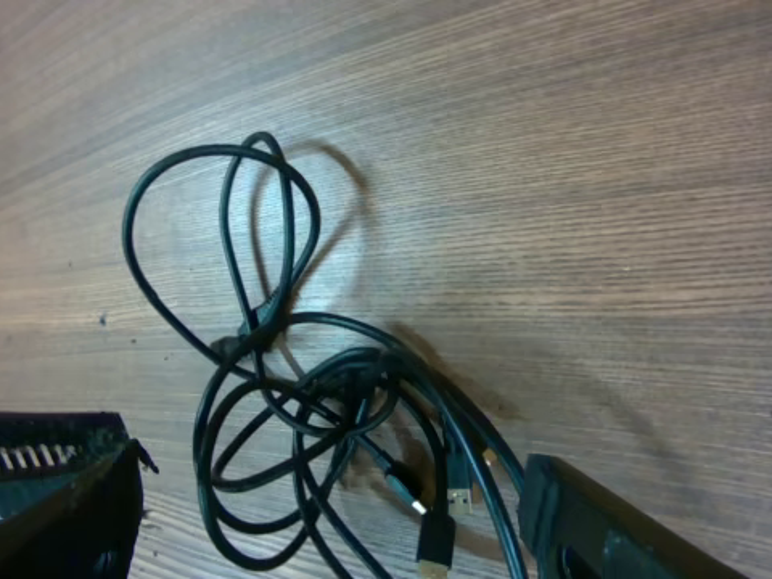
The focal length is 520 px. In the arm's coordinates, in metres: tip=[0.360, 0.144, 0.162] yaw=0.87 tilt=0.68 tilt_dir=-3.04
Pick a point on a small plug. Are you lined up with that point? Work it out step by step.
Small plug: pixel (435, 549)
Spot straight below the gripper: (526, 371)
Gap right in the image: about -0.036 m
Gap up in the image: about -0.083 m
Image right, in the arm's axes = (cos(yaw), sin(yaw)) = (cos(0.87), sin(0.87)) = (0.645, 0.764)
Image up, in the arm's axes = (-sin(yaw), cos(yaw)) = (-0.764, 0.645)
Move = gap right * image right + gap up * image up = -0.036 * (0.645, 0.764) + (-0.083) * (-0.764, 0.645) = (0.040, -0.081) m
New position = tip + move = (0.360, 0.144) + (0.040, -0.081) = (0.400, 0.063) m
Distance to move = sqrt(0.040^2 + (-0.081)^2) = 0.090 m
Lined up (within 0.02 m)? 0.090 >= 0.02, so no
